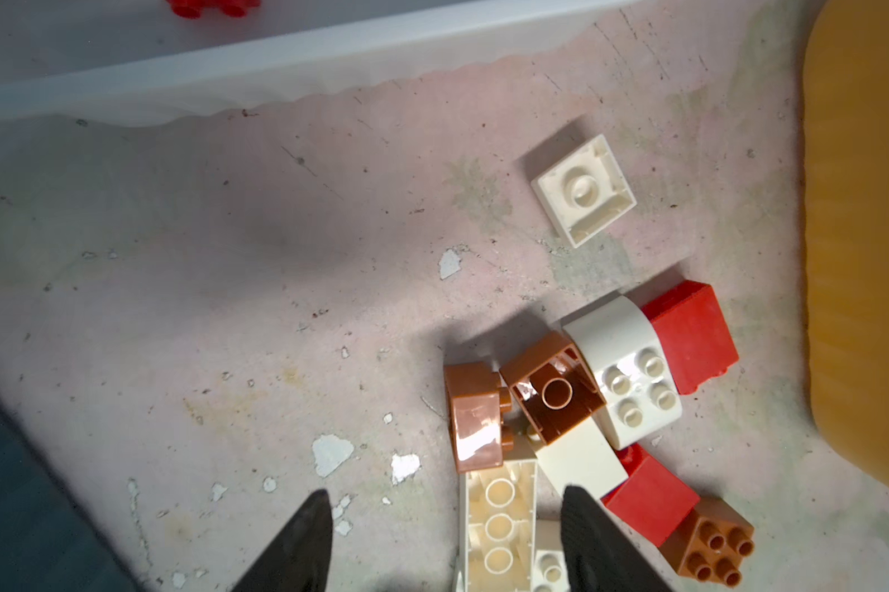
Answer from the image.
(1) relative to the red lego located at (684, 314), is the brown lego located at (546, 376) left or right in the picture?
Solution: Left
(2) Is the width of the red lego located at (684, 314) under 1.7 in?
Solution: Yes
